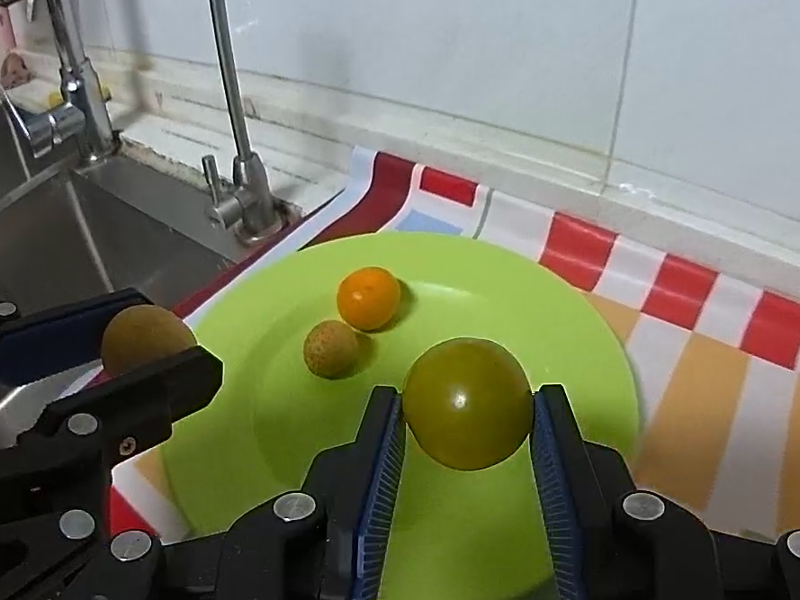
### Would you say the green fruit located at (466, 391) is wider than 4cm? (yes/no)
no

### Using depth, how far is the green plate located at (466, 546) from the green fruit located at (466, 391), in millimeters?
120mm

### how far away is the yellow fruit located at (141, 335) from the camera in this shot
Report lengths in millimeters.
138mm

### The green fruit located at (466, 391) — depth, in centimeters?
10.5cm

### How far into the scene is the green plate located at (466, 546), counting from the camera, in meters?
0.190m

